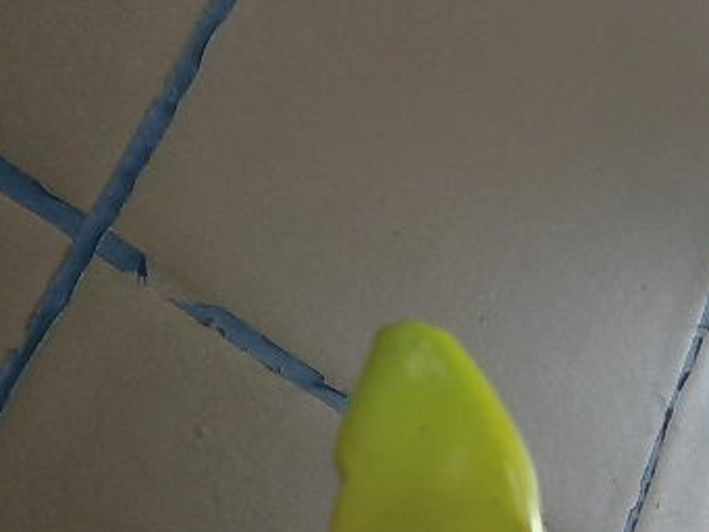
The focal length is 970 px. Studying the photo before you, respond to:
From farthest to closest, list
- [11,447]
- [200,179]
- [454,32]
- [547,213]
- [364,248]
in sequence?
[547,213], [454,32], [364,248], [200,179], [11,447]

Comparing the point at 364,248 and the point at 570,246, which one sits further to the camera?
the point at 570,246

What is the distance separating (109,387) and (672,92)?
39.8 centimetres

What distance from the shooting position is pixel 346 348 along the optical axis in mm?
430

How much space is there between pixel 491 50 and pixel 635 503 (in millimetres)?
298

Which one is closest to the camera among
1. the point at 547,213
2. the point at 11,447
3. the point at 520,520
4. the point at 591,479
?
the point at 520,520

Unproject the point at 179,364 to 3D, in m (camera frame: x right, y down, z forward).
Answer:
(-0.068, 0.038, 0.375)

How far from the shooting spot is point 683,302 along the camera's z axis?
0.614 meters

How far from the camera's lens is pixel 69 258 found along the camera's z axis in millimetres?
342

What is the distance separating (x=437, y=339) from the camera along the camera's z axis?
0.512 ft

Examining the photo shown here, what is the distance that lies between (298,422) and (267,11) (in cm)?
17.1

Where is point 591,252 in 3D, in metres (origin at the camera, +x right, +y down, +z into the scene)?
(0.134, -0.008, 0.546)

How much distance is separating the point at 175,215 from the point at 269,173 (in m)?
0.047

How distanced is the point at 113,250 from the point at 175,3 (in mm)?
95

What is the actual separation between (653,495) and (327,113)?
350 millimetres

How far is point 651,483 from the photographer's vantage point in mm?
605

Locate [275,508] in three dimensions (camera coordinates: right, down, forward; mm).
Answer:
(-34, 103, 409)

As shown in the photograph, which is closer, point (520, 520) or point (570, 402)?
point (520, 520)

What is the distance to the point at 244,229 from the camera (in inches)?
15.38

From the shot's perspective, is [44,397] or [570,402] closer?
[44,397]

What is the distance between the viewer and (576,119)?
0.529 m

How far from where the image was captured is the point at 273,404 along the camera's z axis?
405 millimetres

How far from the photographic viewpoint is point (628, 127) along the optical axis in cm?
56.3
